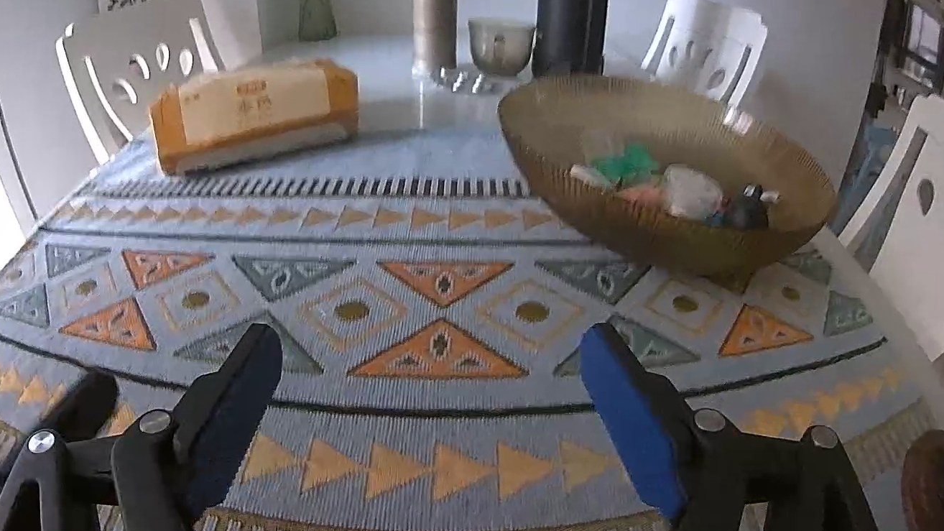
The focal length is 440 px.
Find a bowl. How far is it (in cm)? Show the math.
Location: (500, 46)
Endpoints: (470, 45), (532, 51)
Size in the image = sqrt((532 - 470)**2 + (51 - 45)**2) = 62 px
Actual size ~ 9.0 cm
Distance from the camera = focal length * actual size / size in the image = 440 * 9.0 / 62 = 63.9 cm
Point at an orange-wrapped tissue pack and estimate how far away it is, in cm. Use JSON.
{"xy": [261, 111], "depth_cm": 36.6}
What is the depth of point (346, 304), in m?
0.239
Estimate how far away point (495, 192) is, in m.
0.342
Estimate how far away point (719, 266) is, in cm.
20.3
